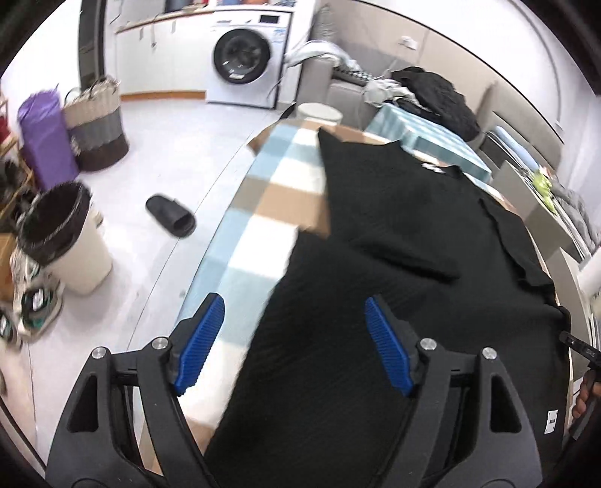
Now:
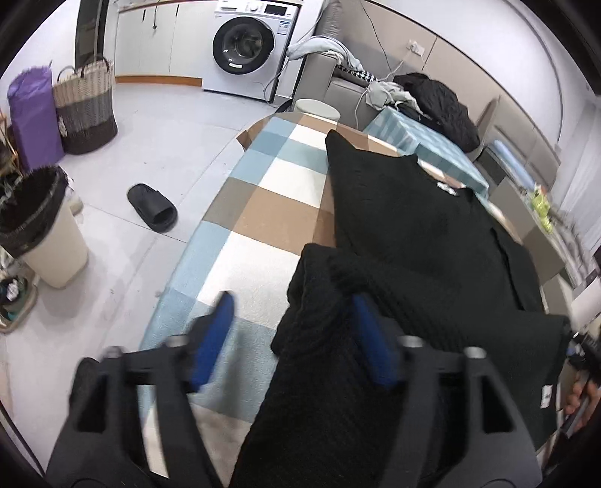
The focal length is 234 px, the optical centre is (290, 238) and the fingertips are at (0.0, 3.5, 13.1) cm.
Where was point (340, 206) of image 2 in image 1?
[332, 193]
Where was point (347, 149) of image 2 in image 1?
[335, 142]
